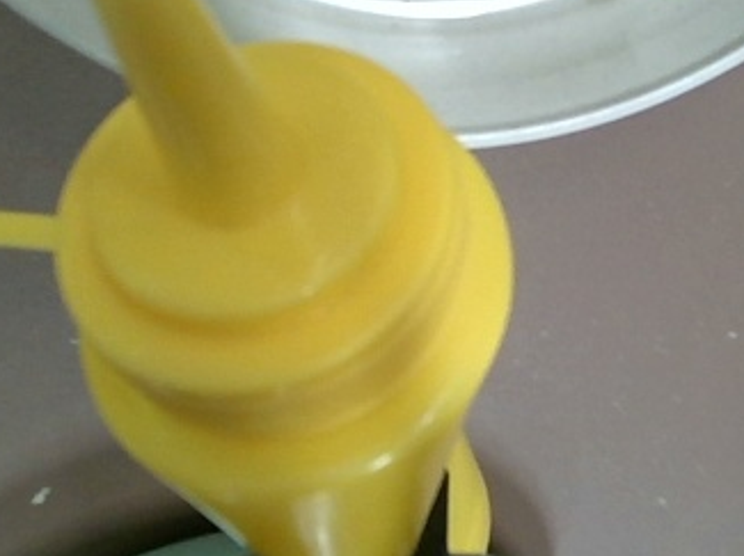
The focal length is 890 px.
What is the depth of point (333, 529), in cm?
9.0
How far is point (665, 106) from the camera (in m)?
0.204
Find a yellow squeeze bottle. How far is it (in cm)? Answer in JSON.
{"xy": [287, 257], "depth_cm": 7.5}
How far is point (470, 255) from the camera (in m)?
0.086
